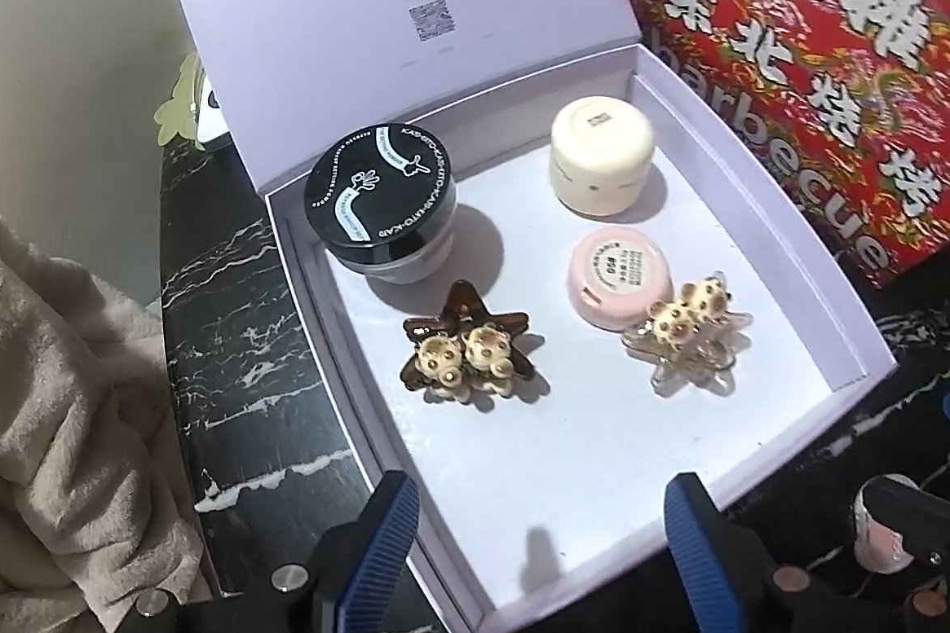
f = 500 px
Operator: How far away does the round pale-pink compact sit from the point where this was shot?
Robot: Depth: 0.234 m.
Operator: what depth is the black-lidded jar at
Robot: I'd estimate 0.196 m.
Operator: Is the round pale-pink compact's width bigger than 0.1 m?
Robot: no
